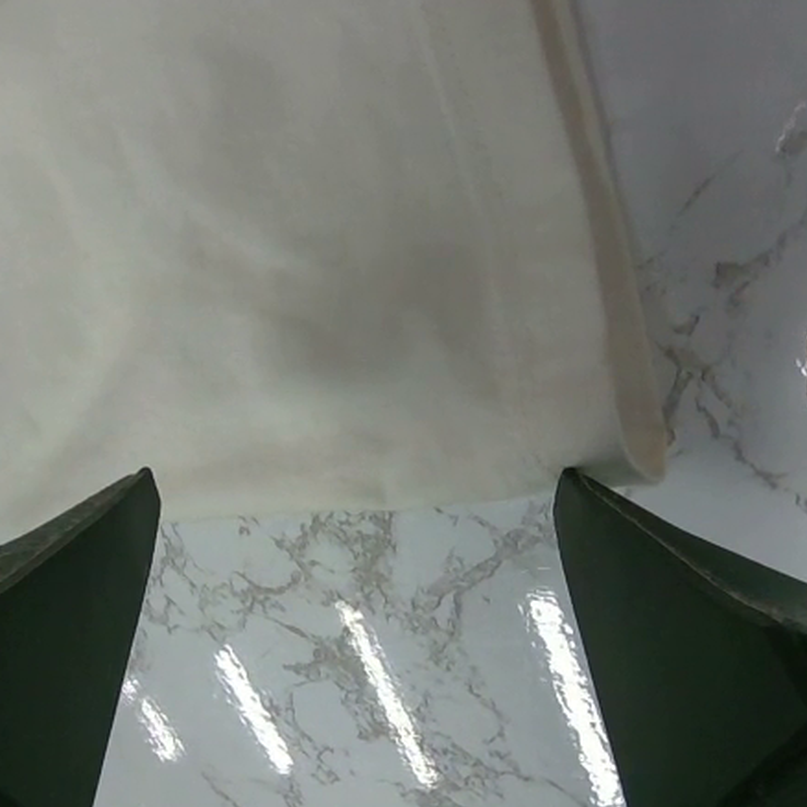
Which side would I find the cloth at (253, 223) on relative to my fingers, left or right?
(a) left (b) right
a
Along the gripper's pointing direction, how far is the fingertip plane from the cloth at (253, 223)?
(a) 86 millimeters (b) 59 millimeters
b
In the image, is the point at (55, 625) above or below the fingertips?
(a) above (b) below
b
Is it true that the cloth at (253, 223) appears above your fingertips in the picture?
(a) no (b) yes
b
